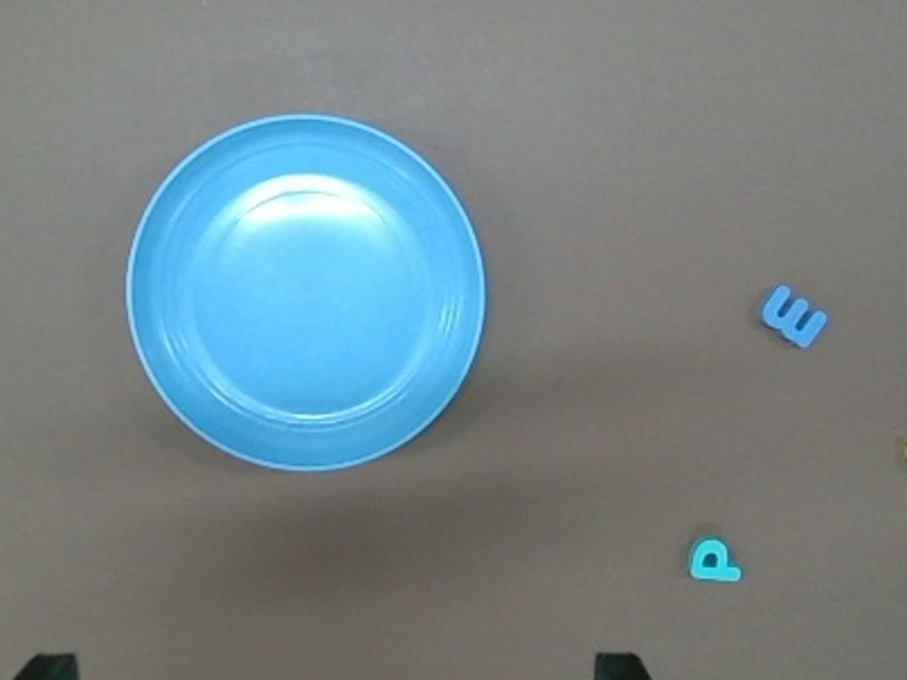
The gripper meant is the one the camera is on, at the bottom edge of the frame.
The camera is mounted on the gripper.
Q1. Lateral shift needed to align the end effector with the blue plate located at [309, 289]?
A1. Estimate: 3.8 cm left.

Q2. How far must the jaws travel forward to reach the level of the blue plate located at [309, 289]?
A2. Around 34.0 cm to go.

